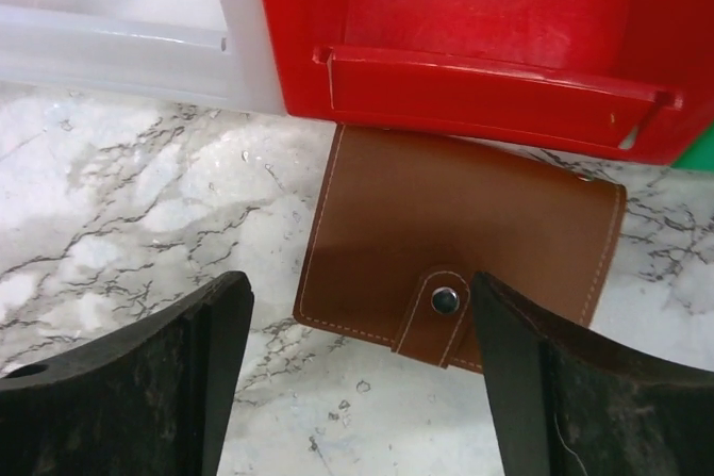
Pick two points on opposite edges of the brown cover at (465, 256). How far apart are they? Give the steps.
True span: about 10.3 cm
Endpoints: (315, 216), (599, 292)
Apparent span = sqrt((599 - 315)^2 + (292 - 216)^2) = 294 px
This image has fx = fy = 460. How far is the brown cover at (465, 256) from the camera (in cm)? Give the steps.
Depth = focal length * true span / apparent span = 460 * 10.3 / 294 = 16.1 cm
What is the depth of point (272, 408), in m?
0.197
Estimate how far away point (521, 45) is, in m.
0.164
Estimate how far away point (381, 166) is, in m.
0.162
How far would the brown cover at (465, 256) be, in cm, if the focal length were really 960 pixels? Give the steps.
Depth = focal length * true span / apparent span = 960 * 10.3 / 294 = 33.6 cm
